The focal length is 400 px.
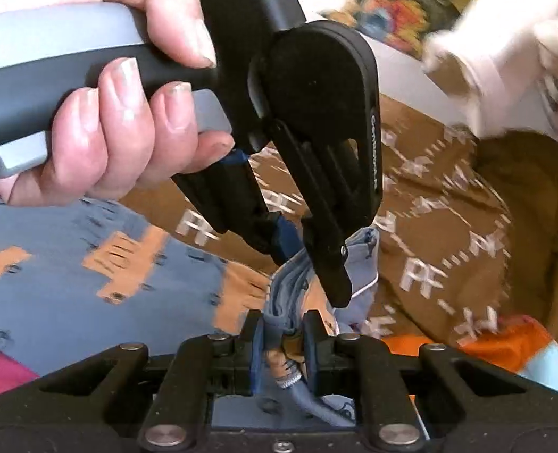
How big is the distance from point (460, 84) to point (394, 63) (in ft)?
0.774

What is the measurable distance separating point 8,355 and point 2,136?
0.412 ft

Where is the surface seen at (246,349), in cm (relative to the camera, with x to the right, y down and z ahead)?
(-0.9, 3.2, 10.0)

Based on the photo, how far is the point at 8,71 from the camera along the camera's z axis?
7.4cm

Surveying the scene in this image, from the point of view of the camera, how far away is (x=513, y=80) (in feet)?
1.032

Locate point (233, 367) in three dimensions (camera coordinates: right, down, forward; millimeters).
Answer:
(-11, 34, 91)

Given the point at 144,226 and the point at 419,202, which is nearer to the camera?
the point at 144,226

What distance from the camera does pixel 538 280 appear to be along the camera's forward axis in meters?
0.315

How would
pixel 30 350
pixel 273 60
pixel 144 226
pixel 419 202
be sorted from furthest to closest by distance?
pixel 419 202 > pixel 144 226 > pixel 30 350 > pixel 273 60

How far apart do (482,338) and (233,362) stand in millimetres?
199

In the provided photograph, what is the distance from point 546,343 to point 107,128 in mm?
252

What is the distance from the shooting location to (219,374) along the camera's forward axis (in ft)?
0.292

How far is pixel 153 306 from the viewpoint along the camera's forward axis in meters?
0.227

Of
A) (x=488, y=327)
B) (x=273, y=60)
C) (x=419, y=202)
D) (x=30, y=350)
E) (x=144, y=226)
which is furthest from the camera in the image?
(x=419, y=202)

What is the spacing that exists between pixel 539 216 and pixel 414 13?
1.345ft

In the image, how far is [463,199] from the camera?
34.6cm

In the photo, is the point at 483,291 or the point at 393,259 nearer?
the point at 483,291

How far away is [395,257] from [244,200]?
16.1cm

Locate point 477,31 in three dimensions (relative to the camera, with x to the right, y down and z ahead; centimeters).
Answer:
(19.0, -18.7, 31.2)

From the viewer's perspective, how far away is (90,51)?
3.61 inches

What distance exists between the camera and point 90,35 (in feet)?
0.299

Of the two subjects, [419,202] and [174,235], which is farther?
[419,202]

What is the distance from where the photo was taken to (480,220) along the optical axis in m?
0.318
